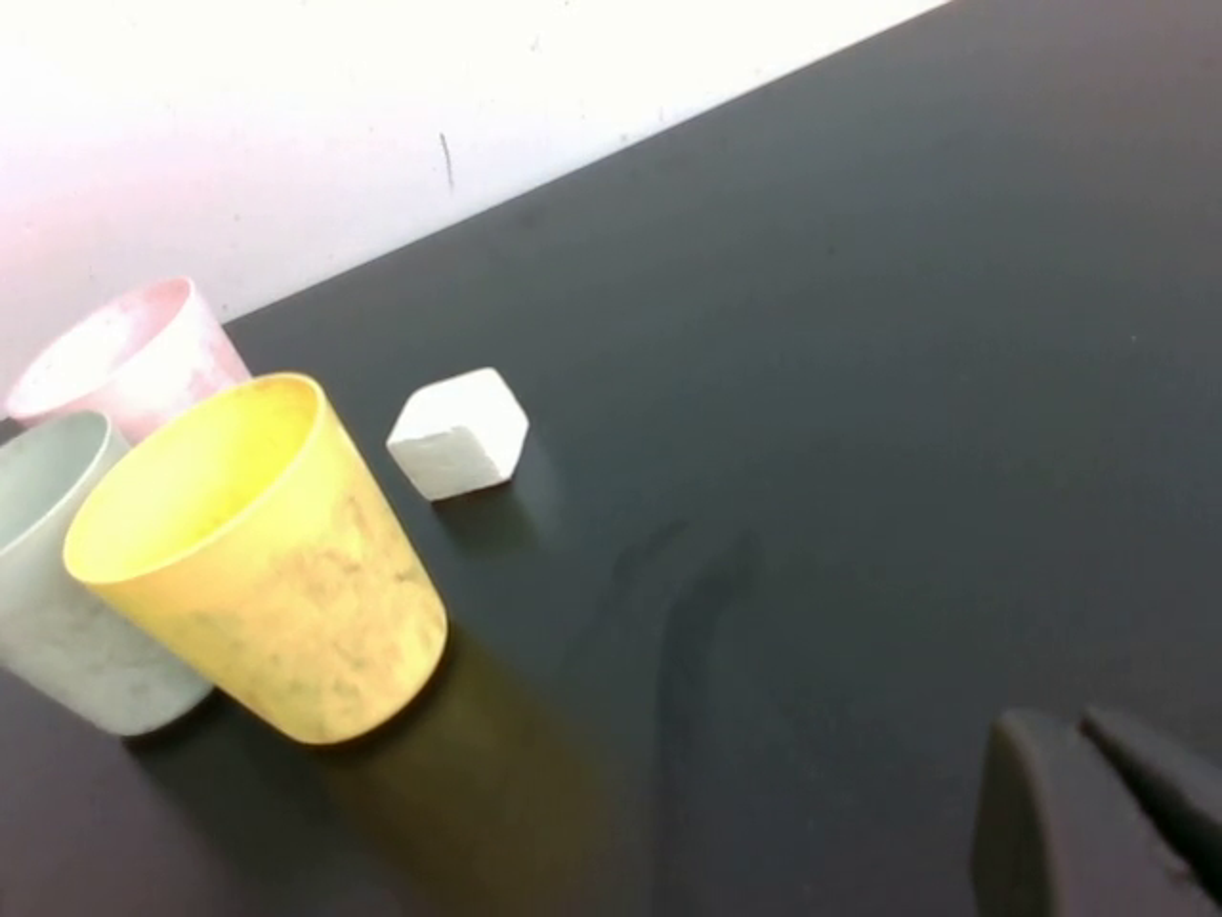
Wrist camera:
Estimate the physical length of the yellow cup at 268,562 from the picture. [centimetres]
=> 8.8 centimetres.
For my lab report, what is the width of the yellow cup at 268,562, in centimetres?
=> 5.6 centimetres.
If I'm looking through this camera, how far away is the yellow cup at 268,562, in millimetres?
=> 235 millimetres.
